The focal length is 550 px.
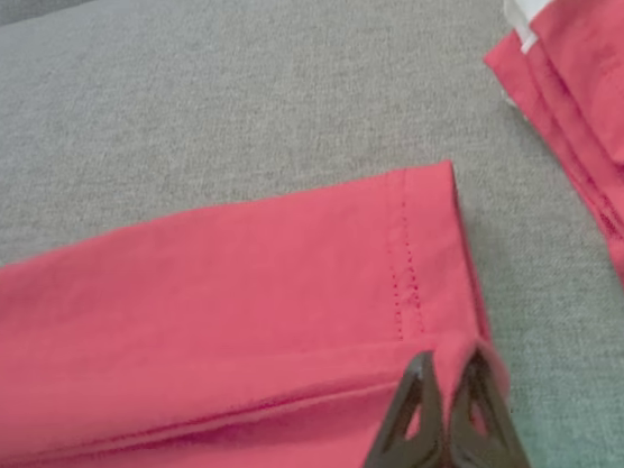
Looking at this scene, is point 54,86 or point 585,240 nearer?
point 585,240

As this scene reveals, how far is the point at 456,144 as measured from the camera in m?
0.18

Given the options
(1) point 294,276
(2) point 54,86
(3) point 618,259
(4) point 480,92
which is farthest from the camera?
(2) point 54,86

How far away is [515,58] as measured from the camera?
166 millimetres

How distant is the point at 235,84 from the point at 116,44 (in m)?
0.08

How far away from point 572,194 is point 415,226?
51 mm

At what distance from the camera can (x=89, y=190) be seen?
0.21m

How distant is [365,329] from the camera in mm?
132

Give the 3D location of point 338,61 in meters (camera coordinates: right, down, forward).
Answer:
(0.011, -0.064, 0.221)

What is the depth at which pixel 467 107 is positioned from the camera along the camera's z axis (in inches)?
7.29

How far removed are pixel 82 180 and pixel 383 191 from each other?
11.8cm

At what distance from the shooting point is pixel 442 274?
131mm

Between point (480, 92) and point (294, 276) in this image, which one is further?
point (480, 92)

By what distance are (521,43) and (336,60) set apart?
2.99 inches

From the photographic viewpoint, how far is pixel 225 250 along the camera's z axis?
0.16 m

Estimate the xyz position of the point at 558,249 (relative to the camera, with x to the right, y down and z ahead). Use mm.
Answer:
(67, 3, 143)

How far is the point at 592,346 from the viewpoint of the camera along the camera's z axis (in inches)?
4.91

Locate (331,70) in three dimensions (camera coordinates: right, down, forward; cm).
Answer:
(0.8, -5.9, 21.8)

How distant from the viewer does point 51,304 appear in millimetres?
165

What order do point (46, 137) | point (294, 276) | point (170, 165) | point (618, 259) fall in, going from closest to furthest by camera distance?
1. point (618, 259)
2. point (294, 276)
3. point (170, 165)
4. point (46, 137)

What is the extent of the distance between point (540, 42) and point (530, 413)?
0.10m

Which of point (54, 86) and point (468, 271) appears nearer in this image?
point (468, 271)
